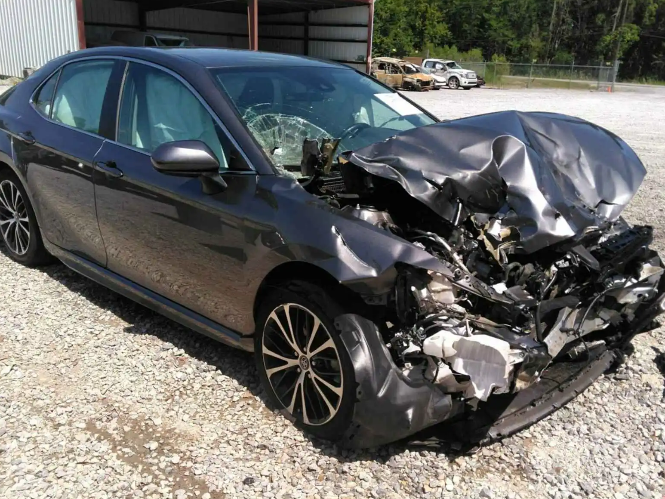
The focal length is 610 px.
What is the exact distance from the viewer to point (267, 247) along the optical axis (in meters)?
3.00

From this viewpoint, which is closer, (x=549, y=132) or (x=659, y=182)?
(x=549, y=132)

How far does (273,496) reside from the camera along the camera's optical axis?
266cm

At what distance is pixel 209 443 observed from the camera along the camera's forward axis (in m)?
3.01

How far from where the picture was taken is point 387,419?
261 centimetres

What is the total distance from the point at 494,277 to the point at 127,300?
9.58 ft

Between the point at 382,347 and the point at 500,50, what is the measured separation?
6922cm

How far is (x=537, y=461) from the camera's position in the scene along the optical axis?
2888 millimetres

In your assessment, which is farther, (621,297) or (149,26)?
(149,26)

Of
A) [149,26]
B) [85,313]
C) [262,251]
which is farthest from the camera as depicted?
[149,26]

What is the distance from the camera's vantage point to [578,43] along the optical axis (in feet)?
239

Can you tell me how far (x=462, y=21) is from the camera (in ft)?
211

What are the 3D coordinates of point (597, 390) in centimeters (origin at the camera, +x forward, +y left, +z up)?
(349, -155, -83)

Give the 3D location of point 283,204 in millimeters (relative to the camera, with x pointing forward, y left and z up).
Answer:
(2995, 238, 220)

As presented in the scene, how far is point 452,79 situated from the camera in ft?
116

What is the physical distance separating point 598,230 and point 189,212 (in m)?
2.19

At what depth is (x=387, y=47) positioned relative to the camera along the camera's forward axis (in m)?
50.4

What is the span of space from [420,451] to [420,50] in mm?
56005

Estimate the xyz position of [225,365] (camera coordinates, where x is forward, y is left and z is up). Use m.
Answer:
(3.71, 0.64, -0.70)

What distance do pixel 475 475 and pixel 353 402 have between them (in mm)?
693

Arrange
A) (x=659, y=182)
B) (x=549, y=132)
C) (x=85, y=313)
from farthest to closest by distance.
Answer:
(x=659, y=182) → (x=85, y=313) → (x=549, y=132)

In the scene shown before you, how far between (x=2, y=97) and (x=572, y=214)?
4.66 meters
